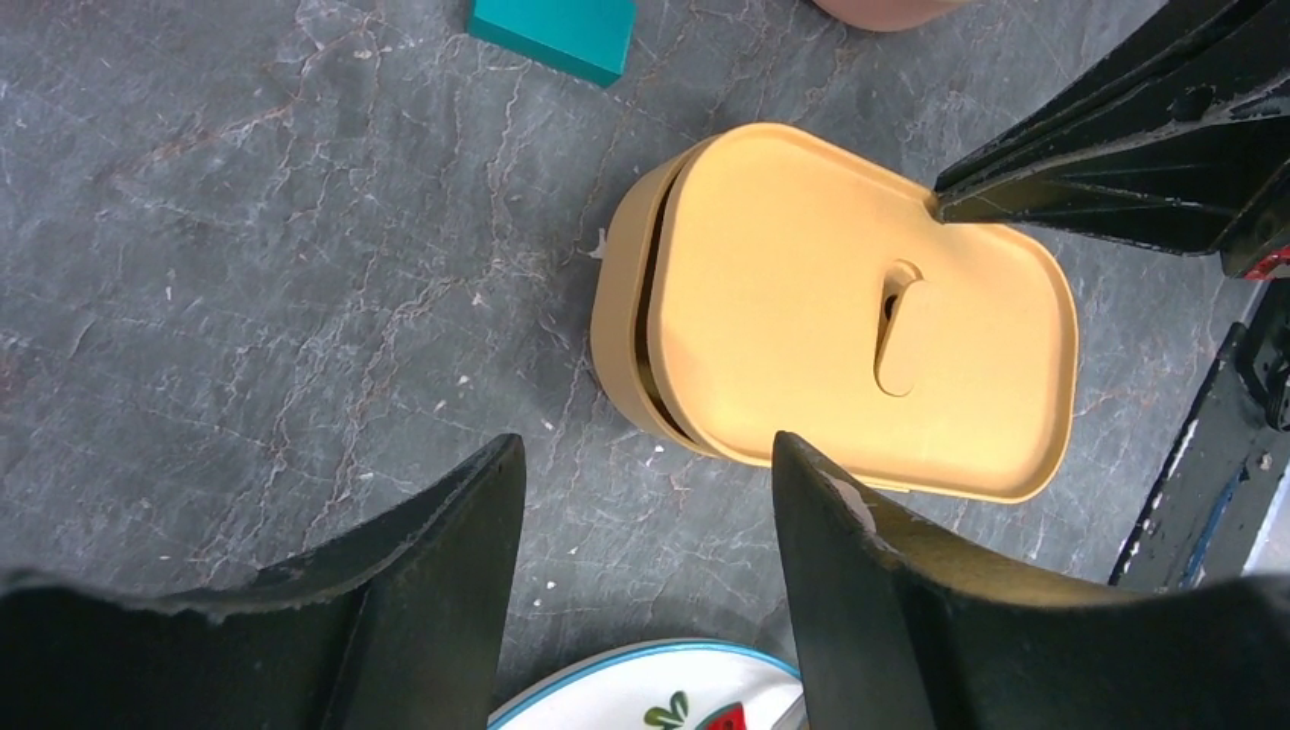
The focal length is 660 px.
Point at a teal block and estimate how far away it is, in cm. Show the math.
Location: (571, 34)
Edge pixels: (493, 43), (629, 43)
Span in pixels = 629 - 493 = 136 px
Real span: about 4.3 cm
Distance from the camera = focal length * real span / span in pixels = 660 * 4.3 / 136 = 20.9 cm
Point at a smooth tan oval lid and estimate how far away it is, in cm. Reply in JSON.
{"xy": [861, 326], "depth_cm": 21.4}
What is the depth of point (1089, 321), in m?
0.35
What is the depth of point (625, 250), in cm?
19.8
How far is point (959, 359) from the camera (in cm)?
23.4
